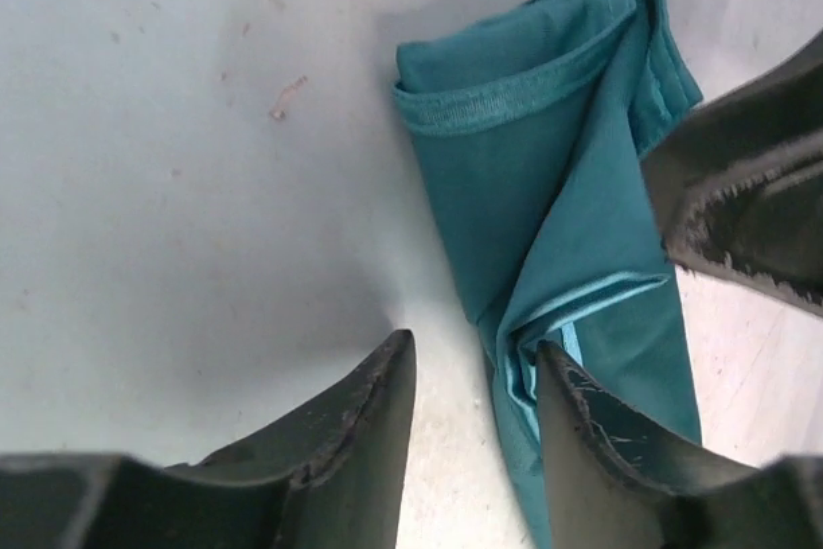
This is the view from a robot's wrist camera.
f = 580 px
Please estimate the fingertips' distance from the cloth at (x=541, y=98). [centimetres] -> 6.7 centimetres
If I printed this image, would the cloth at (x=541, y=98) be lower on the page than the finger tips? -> no
